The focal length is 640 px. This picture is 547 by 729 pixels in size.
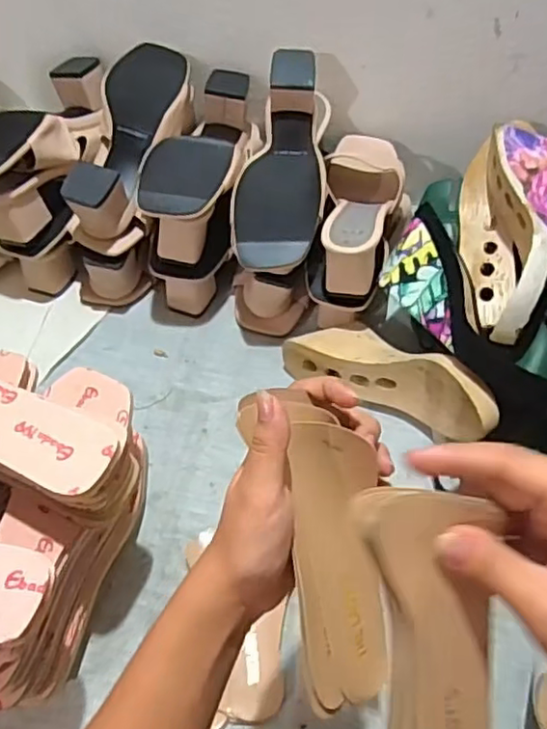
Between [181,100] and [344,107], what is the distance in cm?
20.1

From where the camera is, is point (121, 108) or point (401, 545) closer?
point (401, 545)

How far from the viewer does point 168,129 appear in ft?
2.291

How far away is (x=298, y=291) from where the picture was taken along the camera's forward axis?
73.6 cm

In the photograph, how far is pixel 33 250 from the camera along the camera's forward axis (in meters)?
0.721

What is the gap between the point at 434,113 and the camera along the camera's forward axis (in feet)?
2.446

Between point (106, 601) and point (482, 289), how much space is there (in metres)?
0.472

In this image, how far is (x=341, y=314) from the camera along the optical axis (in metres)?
0.715

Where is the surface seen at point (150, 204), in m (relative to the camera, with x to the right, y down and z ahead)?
(-0.120, -0.156, 0.625)

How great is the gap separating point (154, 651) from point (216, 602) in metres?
0.038

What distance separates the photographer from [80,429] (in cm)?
45.5

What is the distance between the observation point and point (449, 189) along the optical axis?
785 millimetres

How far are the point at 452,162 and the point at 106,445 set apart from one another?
0.568 metres

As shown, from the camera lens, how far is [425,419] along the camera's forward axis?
0.634 m

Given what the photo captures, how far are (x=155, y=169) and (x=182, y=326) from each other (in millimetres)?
181

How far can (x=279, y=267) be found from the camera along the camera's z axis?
64.9cm

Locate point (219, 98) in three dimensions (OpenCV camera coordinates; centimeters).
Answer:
(-6.1, -30.2, 72.7)

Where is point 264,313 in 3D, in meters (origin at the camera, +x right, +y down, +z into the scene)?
(-0.010, -0.057, 0.717)

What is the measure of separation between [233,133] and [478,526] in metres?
0.616

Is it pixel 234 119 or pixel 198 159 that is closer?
pixel 198 159

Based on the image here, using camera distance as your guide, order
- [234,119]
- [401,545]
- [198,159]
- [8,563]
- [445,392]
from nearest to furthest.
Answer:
[401,545], [8,563], [445,392], [198,159], [234,119]

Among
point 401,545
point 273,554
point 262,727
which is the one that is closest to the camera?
point 401,545

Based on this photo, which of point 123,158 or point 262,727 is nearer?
point 262,727
